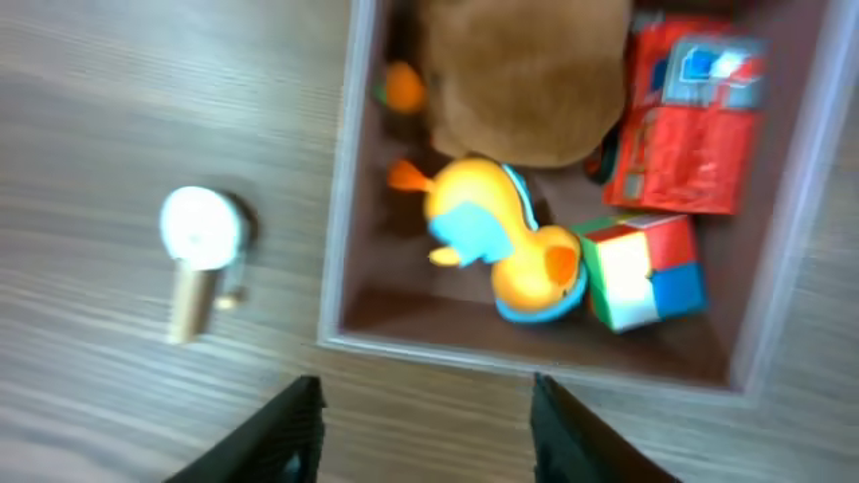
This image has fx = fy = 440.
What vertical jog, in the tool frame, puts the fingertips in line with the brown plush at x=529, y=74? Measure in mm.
up 56 millimeters
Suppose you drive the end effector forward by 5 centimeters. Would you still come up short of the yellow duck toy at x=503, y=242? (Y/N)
Y
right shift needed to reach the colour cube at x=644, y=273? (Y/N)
Y
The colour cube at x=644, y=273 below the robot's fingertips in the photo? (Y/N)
N
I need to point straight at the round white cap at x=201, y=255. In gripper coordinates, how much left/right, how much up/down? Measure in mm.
left 139 millimeters; down 52 millimeters
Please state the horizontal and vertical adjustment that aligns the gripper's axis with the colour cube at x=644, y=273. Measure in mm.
right 110 millimeters; down 39 millimeters
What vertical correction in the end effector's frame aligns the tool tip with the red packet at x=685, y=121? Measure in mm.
up 36 millimeters
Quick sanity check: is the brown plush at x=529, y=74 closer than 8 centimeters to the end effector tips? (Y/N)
N
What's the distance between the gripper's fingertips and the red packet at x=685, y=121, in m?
roughly 0.175 meters
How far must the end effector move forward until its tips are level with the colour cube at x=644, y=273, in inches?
roughly 4.8 inches
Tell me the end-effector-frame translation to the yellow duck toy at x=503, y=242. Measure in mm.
right 39 millimeters; down 27 millimeters; forward 132 millimeters
